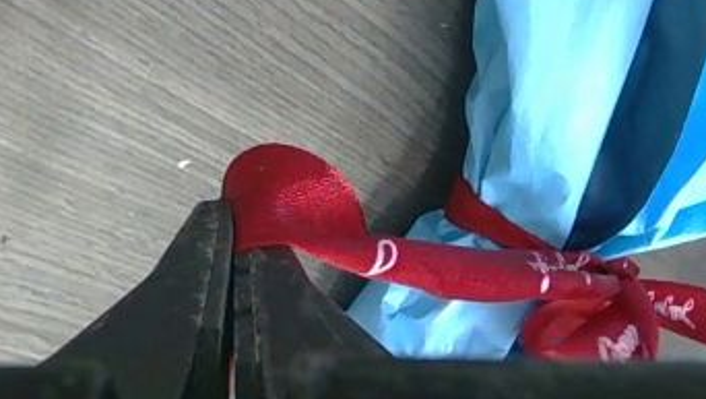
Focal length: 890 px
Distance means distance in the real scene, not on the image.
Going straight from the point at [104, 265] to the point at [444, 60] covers 12.3 cm.
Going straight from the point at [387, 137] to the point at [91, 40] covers 11.1 cm.
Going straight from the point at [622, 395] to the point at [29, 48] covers 17.4 cm.
